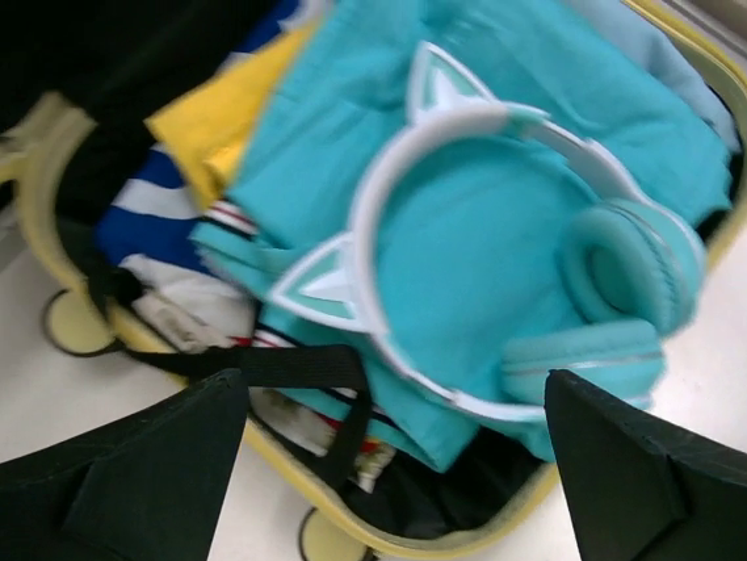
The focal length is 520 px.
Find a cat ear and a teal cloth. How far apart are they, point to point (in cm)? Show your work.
Cat ear: at (443, 84), depth ≈ 27.8 cm
Teal cloth: at (469, 283), depth ≈ 30.5 cm
Difference across the image ≈ 10.7 cm
Depth difference = 30.5 − 27.8 = 2.7 cm
Distance = √(difference across the image² + depth difference²) = √(10.7² + 2.7²) = 11.0 cm
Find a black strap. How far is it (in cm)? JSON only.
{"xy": [314, 367], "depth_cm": 26.8}
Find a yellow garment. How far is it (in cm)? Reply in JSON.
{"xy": [204, 128], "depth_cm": 31.2}
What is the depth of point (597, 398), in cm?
11.5
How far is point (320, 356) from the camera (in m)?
0.266
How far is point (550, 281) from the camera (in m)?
0.325
